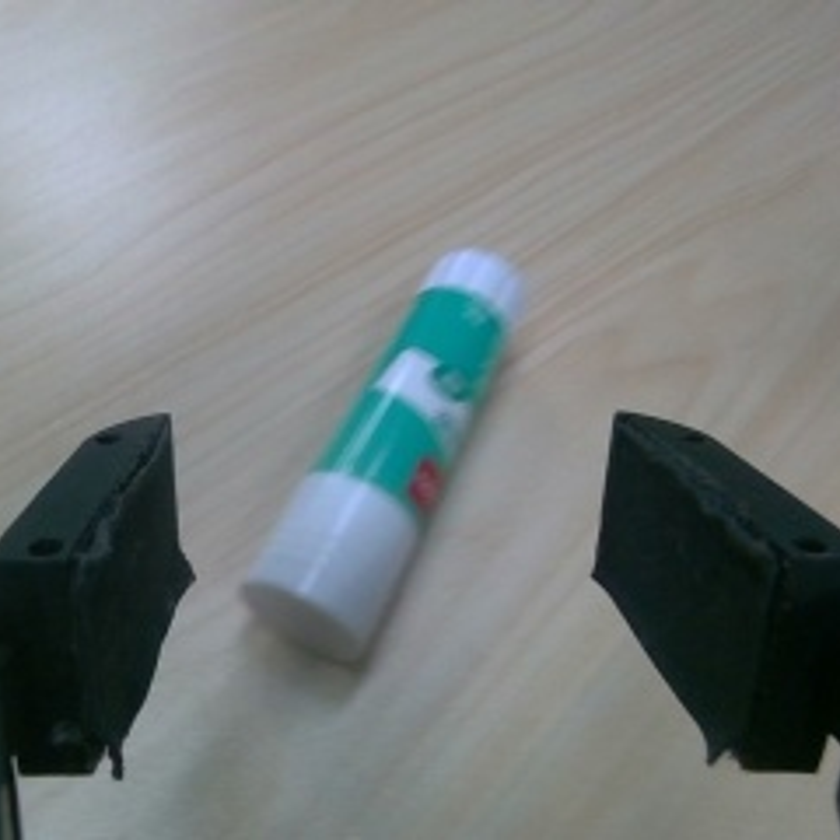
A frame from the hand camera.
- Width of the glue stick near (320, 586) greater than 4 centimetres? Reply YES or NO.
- NO
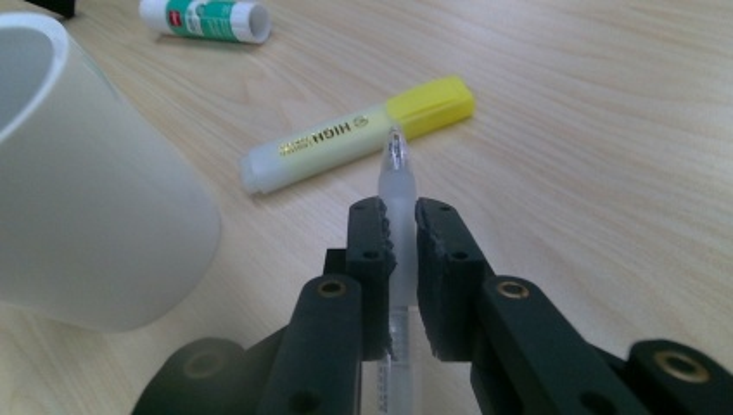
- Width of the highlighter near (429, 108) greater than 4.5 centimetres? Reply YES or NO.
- NO
